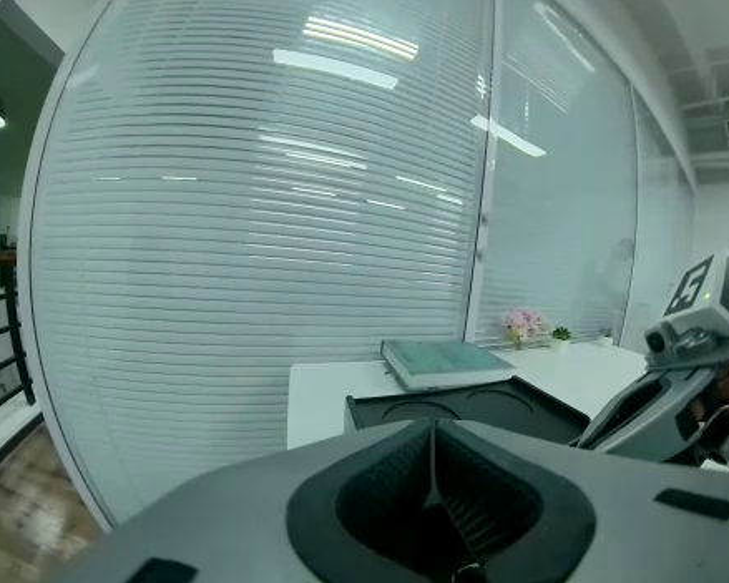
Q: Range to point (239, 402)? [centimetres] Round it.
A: It's roughly 51 cm from the lens.
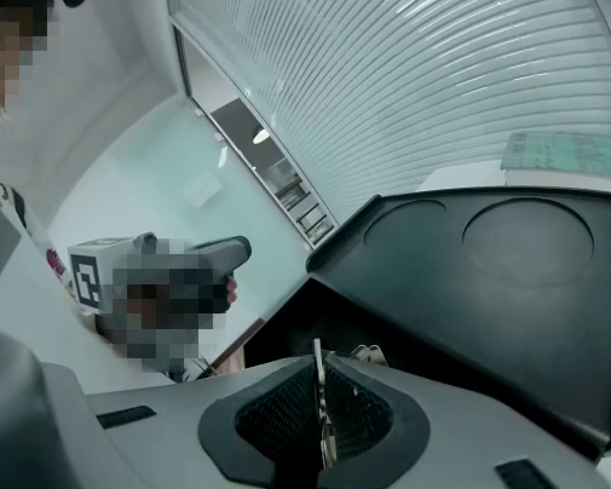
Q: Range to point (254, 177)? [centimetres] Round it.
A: It's roughly 175 cm from the lens.
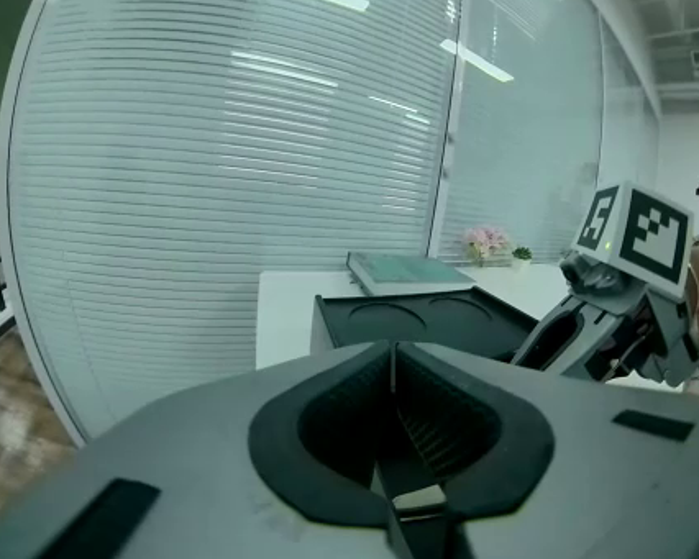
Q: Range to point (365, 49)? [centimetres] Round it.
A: It's roughly 41 cm from the lens.
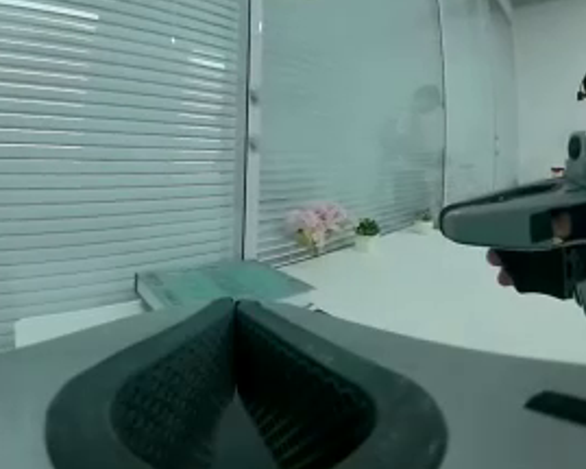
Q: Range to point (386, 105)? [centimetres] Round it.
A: It's roughly 97 cm from the lens.
